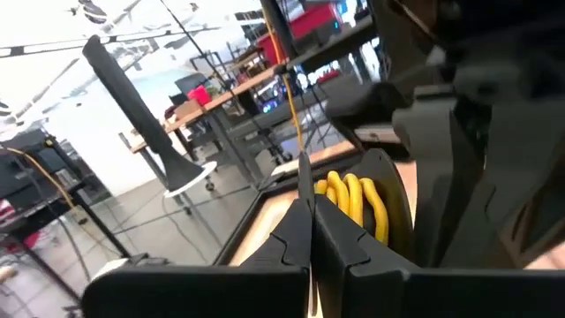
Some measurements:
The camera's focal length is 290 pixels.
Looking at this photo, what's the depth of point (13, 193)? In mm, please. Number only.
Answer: 1983
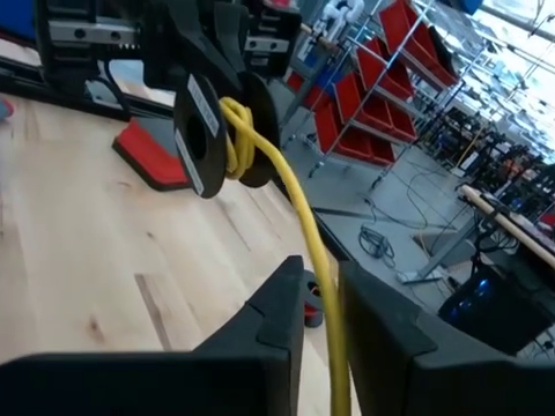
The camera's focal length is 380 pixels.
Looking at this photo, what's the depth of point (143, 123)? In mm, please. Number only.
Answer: 536
